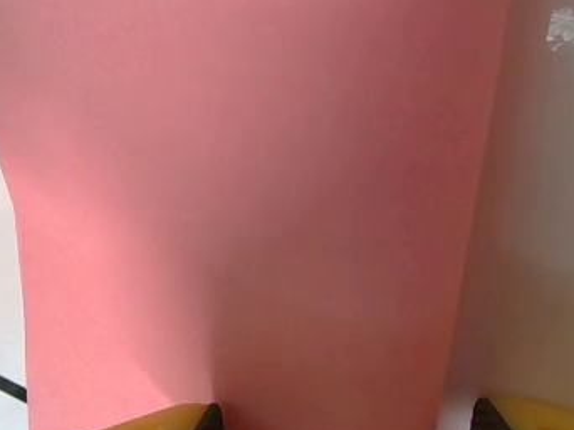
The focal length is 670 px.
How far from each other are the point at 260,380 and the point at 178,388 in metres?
0.018

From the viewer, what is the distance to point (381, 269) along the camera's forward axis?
0.083 m

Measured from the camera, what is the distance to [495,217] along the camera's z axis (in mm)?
82

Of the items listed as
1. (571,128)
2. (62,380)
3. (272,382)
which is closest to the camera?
(571,128)

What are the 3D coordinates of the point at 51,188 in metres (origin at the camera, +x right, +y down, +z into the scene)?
(-0.038, -0.004, 0.110)

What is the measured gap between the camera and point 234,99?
0.084 m

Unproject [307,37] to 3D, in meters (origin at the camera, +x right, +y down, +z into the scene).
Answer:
(0.002, -0.021, 0.076)

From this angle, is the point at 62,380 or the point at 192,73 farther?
the point at 62,380

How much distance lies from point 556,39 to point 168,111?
0.050 metres

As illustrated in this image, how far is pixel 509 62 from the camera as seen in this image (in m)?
0.075

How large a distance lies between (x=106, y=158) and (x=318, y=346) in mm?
42

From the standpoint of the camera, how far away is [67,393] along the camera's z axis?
12.8 cm

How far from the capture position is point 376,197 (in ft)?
0.262

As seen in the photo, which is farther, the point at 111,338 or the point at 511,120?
the point at 111,338

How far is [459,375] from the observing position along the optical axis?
3.59 inches

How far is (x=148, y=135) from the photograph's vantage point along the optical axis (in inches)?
3.70

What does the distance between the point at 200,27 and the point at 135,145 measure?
21 millimetres

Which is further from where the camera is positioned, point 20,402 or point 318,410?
point 20,402

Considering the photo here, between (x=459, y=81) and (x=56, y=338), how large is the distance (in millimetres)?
88

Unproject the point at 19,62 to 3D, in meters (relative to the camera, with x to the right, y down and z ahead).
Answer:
(-0.041, -0.023, 0.104)

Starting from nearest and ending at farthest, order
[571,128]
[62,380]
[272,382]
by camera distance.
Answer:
[571,128]
[272,382]
[62,380]

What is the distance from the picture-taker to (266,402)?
0.097 meters

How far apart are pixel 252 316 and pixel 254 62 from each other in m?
0.035
